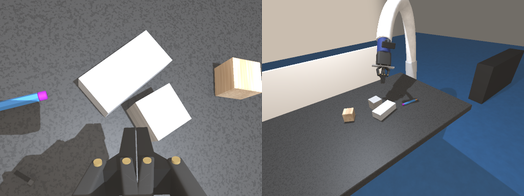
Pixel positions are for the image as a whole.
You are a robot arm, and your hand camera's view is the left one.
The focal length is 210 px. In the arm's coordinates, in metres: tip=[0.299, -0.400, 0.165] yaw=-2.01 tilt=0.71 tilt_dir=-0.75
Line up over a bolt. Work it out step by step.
Bolt: at (25, 178)
Going straight down, the gripper lands at: (113, 143)
Error right in the image ≈ -0.091 m
Error up in the image ≈ -0.033 m
Image right, in the arm's axes = (cos(yaw), sin(yaw)) = (cos(-2.01), sin(-2.01)) = (-0.425, -0.905)
Image up, in the arm's axes = (-sin(yaw), cos(yaw)) = (0.905, -0.425)
Move = error right × image right + error up × image up = -0.091 × (-0.425, -0.905) + (-0.033) × (0.905, -0.425) = (0.009, 0.096) m
Target = tip + move = (0.299, -0.400) + (0.009, 0.096) = (0.308, -0.304) m
Distance to move = √(0.009² + 0.096²) = 0.096 m
Lined up already (within 0.02 m)? 0.096 ≥ 0.02, so no
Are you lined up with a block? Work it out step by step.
Block: at (123, 73)
Going straight down, the gripper lands at: (113, 143)
Error right in the image ≈ 0.007 m
Error up in the image ≈ 0.076 m
Image right, in the arm's axes = (cos(yaw), sin(yaw)) = (cos(-2.01), sin(-2.01)) = (-0.425, -0.905)
Image up, in the arm's axes = (-sin(yaw), cos(yaw)) = (0.905, -0.425)
Move = error right × image right + error up × image up = 0.007 × (-0.425, -0.905) + 0.076 × (0.905, -0.425) = (0.066, -0.039) m
Target = tip + move = (0.299, -0.400) + (0.066, -0.039) = (0.365, -0.439) m
Distance to move = √(0.066² + (-0.039)²) = 0.077 m
Lined up (within 0.02 m)? 0.077 ≥ 0.02, so no
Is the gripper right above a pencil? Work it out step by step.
Pencil: at (5, 105)
Going straight down, the gripper lands at: (113, 143)
Error right in the image ≈ -0.116 m
Error up in the image ≈ 0.042 m
Image right, in the arm's axes = (cos(yaw), sin(yaw)) = (cos(-2.01), sin(-2.01)) = (-0.425, -0.905)
Image up, in the arm's axes = (-sin(yaw), cos(yaw)) = (0.905, -0.425)
Move = error right × image right + error up × image up = -0.116 × (-0.425, -0.905) + 0.042 × (0.905, -0.425) = (0.087, 0.087) m
Target = tip + move = (0.299, -0.400) + (0.087, 0.087) = (0.386, -0.313) m
Distance to move = √(0.087² + 0.087²) = 0.123 m
Lined up (within 0.02 m)? 0.123 ≥ 0.02, so no
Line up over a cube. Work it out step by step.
Cube: at (159, 112)
Going straight down, the gripper lands at: (113, 143)
Error right in the image ≈ 0.041 m
Error up in the image ≈ 0.029 m
Image right, in the arm's axes = (cos(yaw), sin(yaw)) = (cos(-2.01), sin(-2.01)) = (-0.425, -0.905)
Image up, in the arm's axes = (-sin(yaw), cos(yaw)) = (0.905, -0.425)
Move = error right × image right + error up × image up = 0.041 × (-0.425, -0.905) + 0.029 × (0.905, -0.425) = (0.009, -0.049) m
Target = tip + move = (0.299, -0.400) + (0.009, -0.049) = (0.308, -0.449) m
Distance to move = √(0.009² + (-0.049)²) = 0.050 m
Lined up already (within 0.02 m)? 0.050 ≥ 0.02, so no
